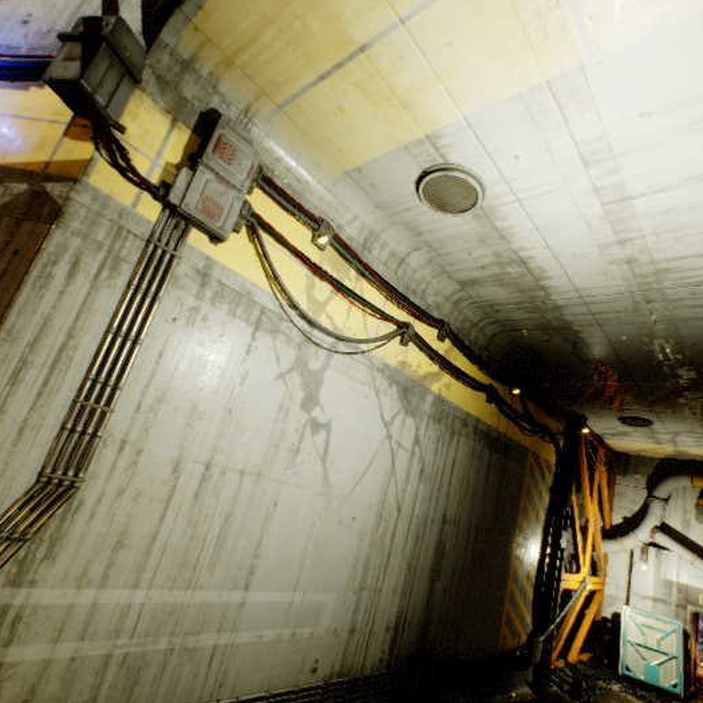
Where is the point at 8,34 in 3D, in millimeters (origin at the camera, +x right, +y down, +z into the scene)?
(-3519, -3265, 4791)

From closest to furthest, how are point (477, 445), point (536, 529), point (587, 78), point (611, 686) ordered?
point (587, 78), point (477, 445), point (536, 529), point (611, 686)

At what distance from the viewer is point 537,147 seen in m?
4.34

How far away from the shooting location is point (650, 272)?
18.3ft

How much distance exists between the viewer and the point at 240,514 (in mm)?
4858

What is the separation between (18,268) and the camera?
371 cm

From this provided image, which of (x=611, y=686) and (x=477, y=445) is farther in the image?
(x=611, y=686)

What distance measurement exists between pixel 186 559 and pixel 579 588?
41.6 feet

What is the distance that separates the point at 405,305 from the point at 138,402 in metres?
4.08

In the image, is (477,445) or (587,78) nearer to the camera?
(587,78)

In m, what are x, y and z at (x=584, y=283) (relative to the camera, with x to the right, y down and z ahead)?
(3.50, -1.01, 6.24)

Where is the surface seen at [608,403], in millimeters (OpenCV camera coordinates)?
(6806, 1392, 10855)

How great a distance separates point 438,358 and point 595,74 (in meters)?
4.66

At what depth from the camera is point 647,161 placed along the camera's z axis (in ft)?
13.4

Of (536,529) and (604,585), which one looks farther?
(604,585)

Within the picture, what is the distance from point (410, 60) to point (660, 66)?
2028 millimetres

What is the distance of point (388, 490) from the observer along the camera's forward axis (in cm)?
658

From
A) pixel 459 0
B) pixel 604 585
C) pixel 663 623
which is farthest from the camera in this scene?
pixel 604 585

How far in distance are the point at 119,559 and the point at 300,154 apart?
476 cm

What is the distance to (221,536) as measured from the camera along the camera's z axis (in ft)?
15.4

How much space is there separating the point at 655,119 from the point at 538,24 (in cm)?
138

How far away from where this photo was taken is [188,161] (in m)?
4.60

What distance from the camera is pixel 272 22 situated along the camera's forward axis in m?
4.00
